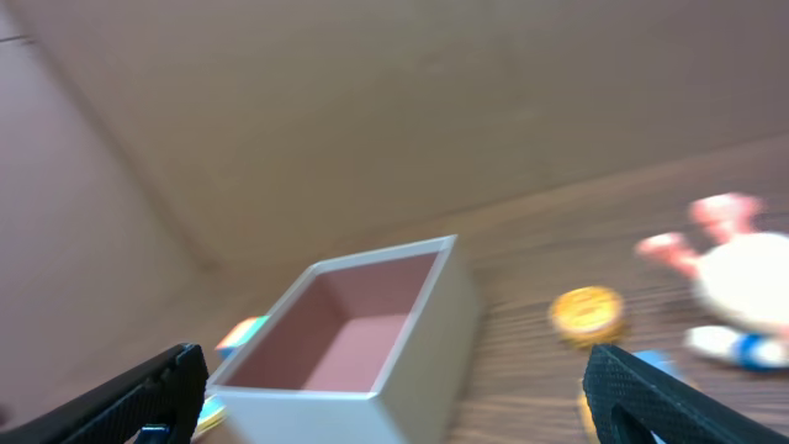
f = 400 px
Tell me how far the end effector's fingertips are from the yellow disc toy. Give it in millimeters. 287 mm.
